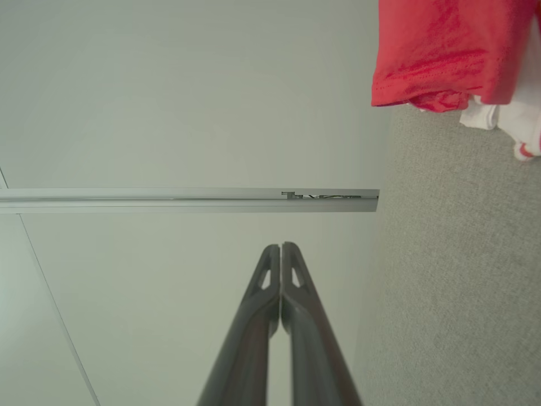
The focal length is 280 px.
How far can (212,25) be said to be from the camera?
63.3 cm

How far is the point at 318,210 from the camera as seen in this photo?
0.770 meters

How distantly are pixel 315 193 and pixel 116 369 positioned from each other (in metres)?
1.005

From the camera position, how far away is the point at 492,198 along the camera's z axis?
0.173 meters

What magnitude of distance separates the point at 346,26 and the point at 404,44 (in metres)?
0.529

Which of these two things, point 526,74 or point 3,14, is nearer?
point 526,74

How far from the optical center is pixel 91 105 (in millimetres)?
701

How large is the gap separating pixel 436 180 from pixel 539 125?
11.8 centimetres

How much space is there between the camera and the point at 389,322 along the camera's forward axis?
0.322 meters

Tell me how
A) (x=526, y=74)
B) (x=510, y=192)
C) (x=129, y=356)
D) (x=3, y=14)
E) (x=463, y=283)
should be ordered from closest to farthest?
(x=526, y=74) < (x=510, y=192) < (x=463, y=283) < (x=3, y=14) < (x=129, y=356)

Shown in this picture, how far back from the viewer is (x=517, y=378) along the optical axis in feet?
0.466

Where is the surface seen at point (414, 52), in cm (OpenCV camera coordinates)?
(8.8, -9.2, 17.3)

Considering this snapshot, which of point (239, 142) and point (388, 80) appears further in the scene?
point (239, 142)

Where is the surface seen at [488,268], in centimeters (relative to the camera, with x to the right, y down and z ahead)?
(14.1, 4.2, 17.2)

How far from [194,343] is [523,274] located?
101.3 centimetres

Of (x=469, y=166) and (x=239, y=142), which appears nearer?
(x=469, y=166)

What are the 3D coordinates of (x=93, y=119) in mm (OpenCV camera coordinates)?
(-444, -209, 712)

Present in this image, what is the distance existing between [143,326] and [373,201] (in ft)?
2.806

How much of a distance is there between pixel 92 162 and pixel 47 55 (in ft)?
0.848

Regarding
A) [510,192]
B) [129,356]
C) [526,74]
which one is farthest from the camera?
[129,356]

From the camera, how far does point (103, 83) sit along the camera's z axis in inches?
26.88

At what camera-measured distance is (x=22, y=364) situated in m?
1.013

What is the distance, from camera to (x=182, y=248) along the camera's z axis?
2.712 ft
